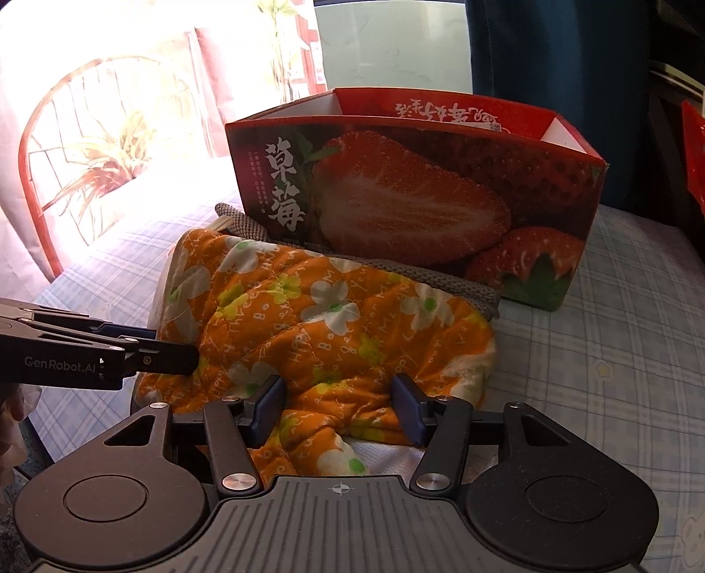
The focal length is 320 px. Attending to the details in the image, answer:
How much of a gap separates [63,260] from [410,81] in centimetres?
193.7

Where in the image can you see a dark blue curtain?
[551,57]

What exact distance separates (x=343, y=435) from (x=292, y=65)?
96.4cm

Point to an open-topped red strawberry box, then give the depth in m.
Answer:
[423, 194], 0.219 m

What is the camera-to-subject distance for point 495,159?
0.177 metres

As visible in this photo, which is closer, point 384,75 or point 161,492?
point 161,492

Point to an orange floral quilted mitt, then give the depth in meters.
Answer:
[308, 318], 0.171 meters

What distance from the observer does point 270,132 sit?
9.39 inches

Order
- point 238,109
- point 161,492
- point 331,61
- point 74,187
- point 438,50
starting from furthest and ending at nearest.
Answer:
point 331,61
point 438,50
point 238,109
point 74,187
point 161,492

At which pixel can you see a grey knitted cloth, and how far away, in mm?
(246, 225), 301 mm

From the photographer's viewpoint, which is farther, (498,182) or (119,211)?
(119,211)

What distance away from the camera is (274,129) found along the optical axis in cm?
23.6

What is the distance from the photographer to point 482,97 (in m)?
0.314

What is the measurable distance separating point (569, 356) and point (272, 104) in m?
0.865

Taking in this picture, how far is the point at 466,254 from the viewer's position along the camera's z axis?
0.234 meters

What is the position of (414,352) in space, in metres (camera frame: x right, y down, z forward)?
(0.040, 0.023, 0.168)

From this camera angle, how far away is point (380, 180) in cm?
22.8

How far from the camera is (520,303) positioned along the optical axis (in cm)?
24.8

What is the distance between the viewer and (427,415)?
95mm

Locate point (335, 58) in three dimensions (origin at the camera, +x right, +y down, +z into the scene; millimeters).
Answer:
(-15, -1483, 1544)

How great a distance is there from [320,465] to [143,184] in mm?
611

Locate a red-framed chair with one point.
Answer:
(49, 145)
